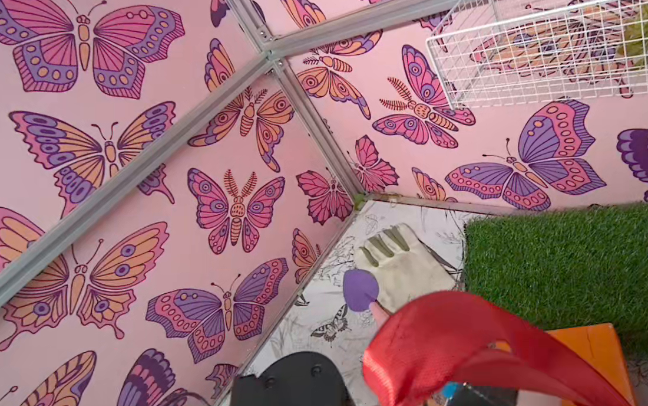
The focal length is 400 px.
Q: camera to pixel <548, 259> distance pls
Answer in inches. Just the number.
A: 22.0
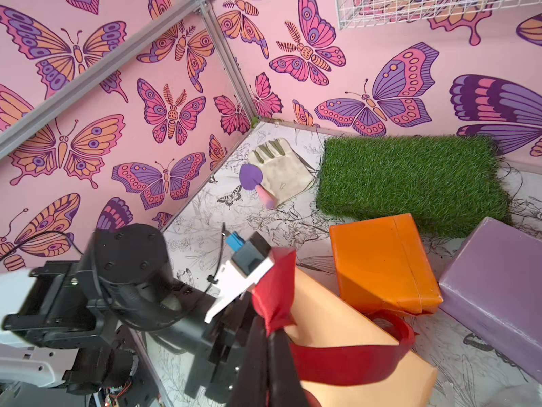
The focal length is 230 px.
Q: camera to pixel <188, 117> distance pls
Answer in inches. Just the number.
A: 29.4
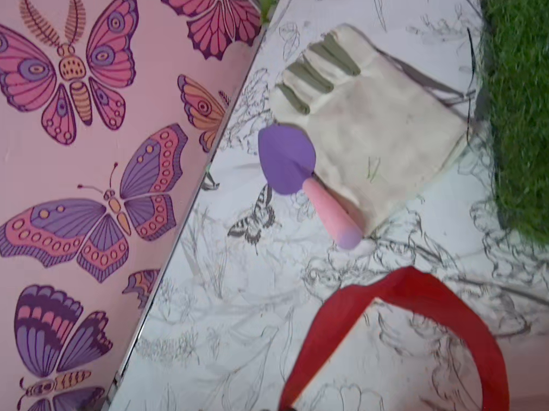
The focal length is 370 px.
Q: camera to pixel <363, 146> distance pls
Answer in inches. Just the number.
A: 15.1
